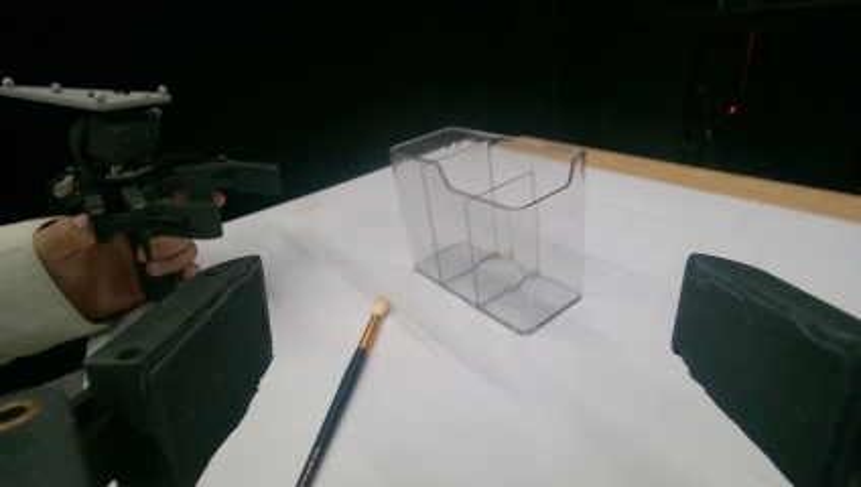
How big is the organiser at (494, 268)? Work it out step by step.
Real span ≈ 12.5 cm
Opposite edges: (483, 310), (489, 131)
Span in pixels = sqrt((489 - 483)^2 + (310 - 131)^2) = 179 px
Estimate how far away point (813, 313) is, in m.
0.066
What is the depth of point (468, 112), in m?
1.371
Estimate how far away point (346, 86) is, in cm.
104.9
